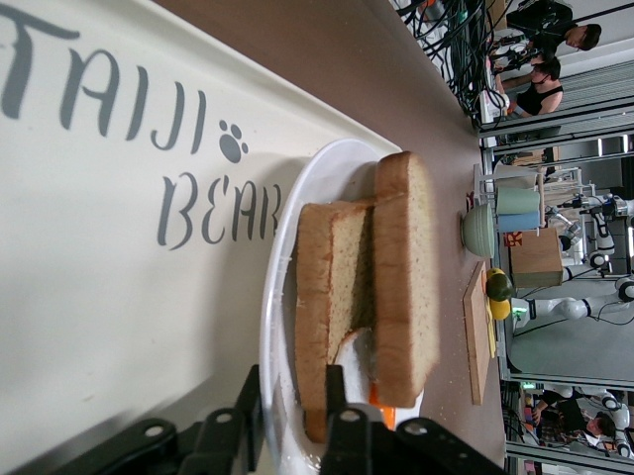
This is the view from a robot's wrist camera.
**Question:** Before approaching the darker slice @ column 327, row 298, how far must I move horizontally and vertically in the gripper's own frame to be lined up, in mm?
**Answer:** right 14, up 34

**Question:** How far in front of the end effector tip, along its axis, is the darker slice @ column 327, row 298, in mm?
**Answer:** 20

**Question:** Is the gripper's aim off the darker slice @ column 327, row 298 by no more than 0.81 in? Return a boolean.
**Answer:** False

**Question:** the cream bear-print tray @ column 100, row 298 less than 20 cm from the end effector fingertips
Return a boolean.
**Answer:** True

